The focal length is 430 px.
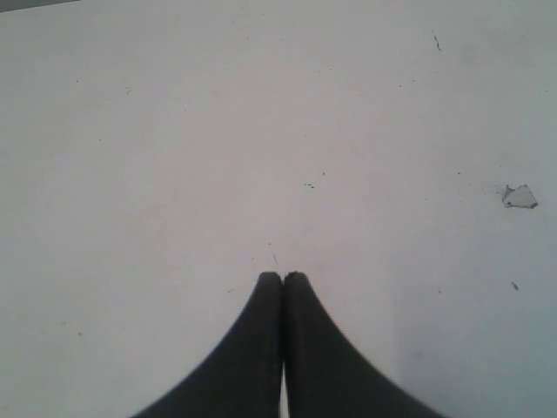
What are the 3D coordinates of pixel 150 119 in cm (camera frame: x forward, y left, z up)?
(41.4, 12.1, 6.7)

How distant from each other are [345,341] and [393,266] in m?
0.18

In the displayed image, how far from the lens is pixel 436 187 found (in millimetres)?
293

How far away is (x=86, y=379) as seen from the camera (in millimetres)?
235

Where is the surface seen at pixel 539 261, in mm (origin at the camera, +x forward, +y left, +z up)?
(242, -146, -40)

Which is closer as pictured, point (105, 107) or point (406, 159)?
point (406, 159)

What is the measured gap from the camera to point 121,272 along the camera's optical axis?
0.930 feet

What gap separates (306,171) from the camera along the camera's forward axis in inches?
12.81

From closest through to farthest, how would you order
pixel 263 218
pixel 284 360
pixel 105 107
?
pixel 284 360 < pixel 263 218 < pixel 105 107

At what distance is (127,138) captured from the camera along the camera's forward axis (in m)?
0.40

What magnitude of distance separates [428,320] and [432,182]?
105 mm

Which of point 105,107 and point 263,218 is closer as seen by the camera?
point 263,218

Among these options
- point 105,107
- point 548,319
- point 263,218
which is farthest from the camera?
point 105,107

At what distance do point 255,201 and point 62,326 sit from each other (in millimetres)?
144

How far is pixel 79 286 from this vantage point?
0.28 meters

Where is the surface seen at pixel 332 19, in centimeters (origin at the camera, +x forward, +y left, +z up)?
(51.0, -6.5, 20.1)

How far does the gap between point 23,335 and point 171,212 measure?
11.8cm

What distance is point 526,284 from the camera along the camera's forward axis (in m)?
0.23

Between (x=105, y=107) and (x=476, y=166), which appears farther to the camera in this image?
(x=105, y=107)

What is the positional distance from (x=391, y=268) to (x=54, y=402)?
0.20m

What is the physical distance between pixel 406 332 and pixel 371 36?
0.34 meters

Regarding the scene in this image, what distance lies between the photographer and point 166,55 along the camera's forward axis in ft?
1.68

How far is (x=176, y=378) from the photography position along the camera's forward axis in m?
0.23
